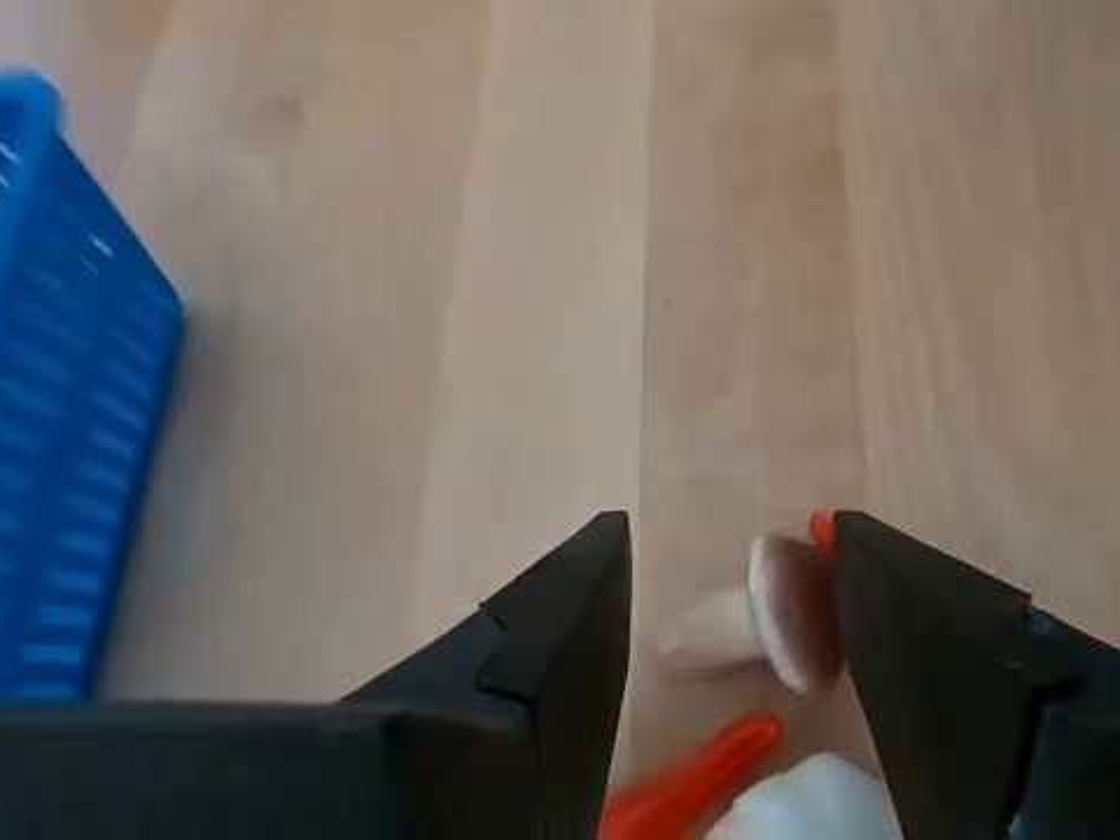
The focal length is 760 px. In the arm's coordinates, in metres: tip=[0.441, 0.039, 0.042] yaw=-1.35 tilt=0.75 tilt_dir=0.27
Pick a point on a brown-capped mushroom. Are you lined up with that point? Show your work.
Brown-capped mushroom: pixel (764, 612)
Where the gripper would land if lowered vertically: (728, 600)
Offset right in the picture ≈ 0.006 m
Offset up in the picture ≈ -0.004 m
Picture right, in the arm's axes = (cos(yaw), sin(yaw)) = (cos(-1.35), sin(-1.35)) = (0.219, -0.976)
Picture up, in the arm's axes = (-sin(yaw), cos(yaw)) = (0.976, 0.219)
Move = offset right × picture right + offset up × picture up = 0.006 × (0.219, -0.976) + (-0.004) × (0.976, 0.219) = (-0.003, -0.007) m
Target = tip + move = (0.441, 0.039) + (-0.003, -0.007) = (0.438, 0.032) m
Length of the move = √((-0.003)² + (-0.007)²) = 0.008 m
Lined up (within 0.02 m)? 0.008 < 0.02, so yes
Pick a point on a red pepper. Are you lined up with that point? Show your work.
Red pepper: pixel (694, 782)
Where the gripper would land if lowered vertically: (728, 600)
Offset right in the picture ≈ -0.006 m
Offset up in the picture ≈ -0.031 m
Picture right, in the arm's axes = (cos(yaw), sin(yaw)) = (cos(-1.35), sin(-1.35)) = (0.219, -0.976)
Picture up, in the arm's axes = (-sin(yaw), cos(yaw)) = (0.976, 0.219)
Move = offset right × picture right + offset up × picture up = -0.006 × (0.219, -0.976) + (-0.031) × (0.976, 0.219) = (-0.032, -0.001) m
Target = tip + move = (0.441, 0.039) + (-0.032, -0.001) = (0.409, 0.038) m
Length of the move = √((-0.032)² + (-0.001)²) = 0.032 m
Lined up (within 0.02 m)? 0.032 ≥ 0.02, so no
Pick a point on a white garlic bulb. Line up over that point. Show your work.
White garlic bulb: pixel (820, 803)
Where the gripper would land if lowered vertically: (728, 600)
Offset right in the picture ≈ 0.014 m
Offset up in the picture ≈ -0.034 m
Picture right, in the arm's axes = (cos(yaw), sin(yaw)) = (cos(-1.35), sin(-1.35)) = (0.219, -0.976)
Picture up, in the arm's axes = (-sin(yaw), cos(yaw)) = (0.976, 0.219)
Move = offset right × picture right + offset up × picture up = 0.014 × (0.219, -0.976) + (-0.034) × (0.976, 0.219) = (-0.030, -0.021) m
Target = tip + move = (0.441, 0.039) + (-0.030, -0.021) = (0.411, 0.018) m
Length of the move = √((-0.030)² + (-0.021)²) = 0.037 m
Lined up to begin with (within 0.02 m)? 0.037 ≥ 0.02, so no
